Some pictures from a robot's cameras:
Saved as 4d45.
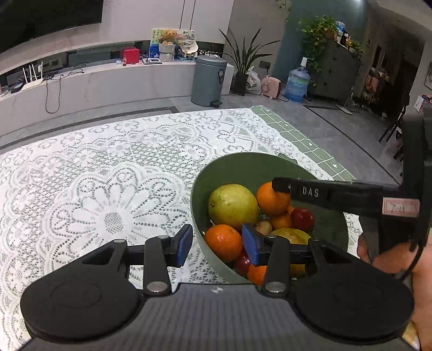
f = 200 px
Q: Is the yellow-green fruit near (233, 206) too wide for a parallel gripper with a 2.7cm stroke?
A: Yes.
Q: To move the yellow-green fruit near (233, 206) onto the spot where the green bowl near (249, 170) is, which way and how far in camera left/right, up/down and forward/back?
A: 2.9cm right; 4.7cm up; 5.6cm forward.
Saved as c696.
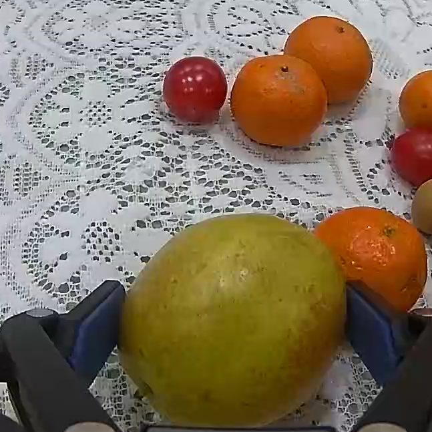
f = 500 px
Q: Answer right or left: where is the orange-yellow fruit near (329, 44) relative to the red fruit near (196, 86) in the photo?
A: Right.
